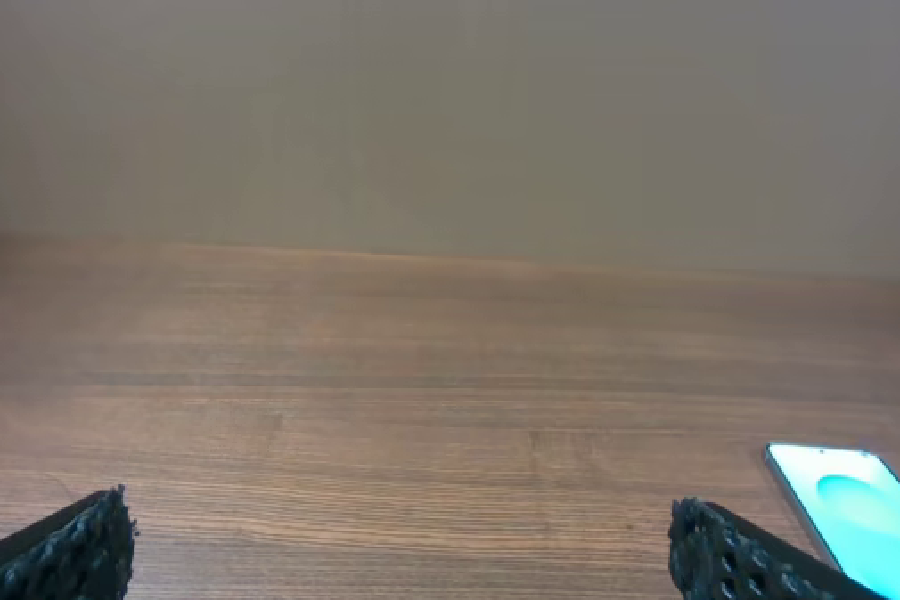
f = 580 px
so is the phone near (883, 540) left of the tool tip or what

no

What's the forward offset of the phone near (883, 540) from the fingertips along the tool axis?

The phone near (883, 540): 15.5 centimeters.

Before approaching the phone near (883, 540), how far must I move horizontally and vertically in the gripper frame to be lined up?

Shift 25.4 centimeters to the right and 16.9 centimeters down.

